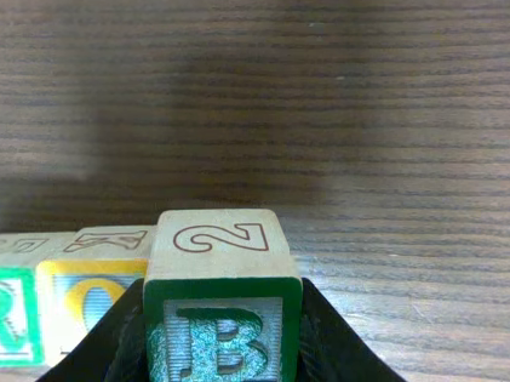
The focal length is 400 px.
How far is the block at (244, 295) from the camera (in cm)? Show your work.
Real size ≈ 2.9 cm
Edges: (144, 295), (301, 295)
Size in pixels = 301 - 144 = 157 px
Distance = focal length × real size / size in pixels = 400 × 2.9 / 157 = 7.4 cm
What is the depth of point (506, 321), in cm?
12.6
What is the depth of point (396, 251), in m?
0.125
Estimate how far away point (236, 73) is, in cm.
12.0
